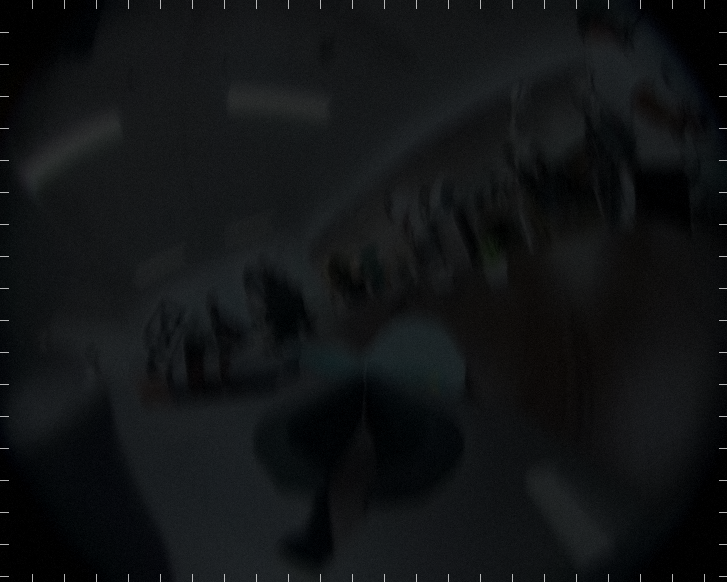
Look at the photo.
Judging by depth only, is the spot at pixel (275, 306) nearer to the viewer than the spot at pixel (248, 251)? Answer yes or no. Yes.
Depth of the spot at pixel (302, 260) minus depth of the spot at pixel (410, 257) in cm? 292 centimetres.
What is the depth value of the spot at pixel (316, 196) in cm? 376 centimetres.
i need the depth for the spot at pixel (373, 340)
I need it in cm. 41 centimetres.
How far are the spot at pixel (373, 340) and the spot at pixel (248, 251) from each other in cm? 497 centimetres.
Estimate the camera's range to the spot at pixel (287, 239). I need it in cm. 475 centimetres.
